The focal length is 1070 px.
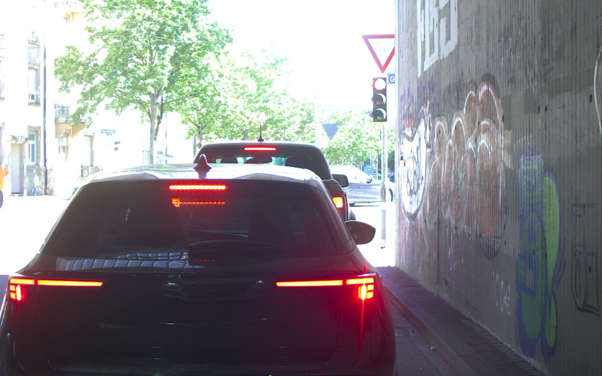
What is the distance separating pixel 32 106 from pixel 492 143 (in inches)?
2018

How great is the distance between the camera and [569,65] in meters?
6.87

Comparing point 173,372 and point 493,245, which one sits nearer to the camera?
point 173,372

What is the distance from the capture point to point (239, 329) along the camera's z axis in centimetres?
431

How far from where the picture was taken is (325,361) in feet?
14.6

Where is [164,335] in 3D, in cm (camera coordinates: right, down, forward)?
(-53, 59, 425)

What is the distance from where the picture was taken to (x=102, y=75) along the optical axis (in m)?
55.9

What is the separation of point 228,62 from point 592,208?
61272 millimetres

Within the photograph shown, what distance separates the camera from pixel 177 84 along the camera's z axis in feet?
175

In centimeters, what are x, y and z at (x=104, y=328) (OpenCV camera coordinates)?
(-78, 57, 430)

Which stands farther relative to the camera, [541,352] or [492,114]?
[492,114]

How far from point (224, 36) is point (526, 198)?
50529mm

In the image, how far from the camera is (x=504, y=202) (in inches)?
348

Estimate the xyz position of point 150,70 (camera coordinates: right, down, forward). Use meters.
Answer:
(-7.56, -5.79, 54.80)

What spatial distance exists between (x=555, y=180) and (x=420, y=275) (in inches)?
277

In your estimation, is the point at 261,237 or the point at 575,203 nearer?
the point at 261,237

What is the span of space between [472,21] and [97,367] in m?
6.89

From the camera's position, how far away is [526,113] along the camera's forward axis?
8.12m

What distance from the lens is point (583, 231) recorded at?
6668 millimetres

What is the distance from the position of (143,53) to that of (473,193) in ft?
170

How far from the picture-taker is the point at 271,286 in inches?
169

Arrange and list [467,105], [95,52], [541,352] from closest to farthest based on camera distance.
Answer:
[541,352] → [467,105] → [95,52]

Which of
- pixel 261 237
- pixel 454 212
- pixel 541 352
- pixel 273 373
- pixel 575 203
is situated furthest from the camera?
pixel 454 212
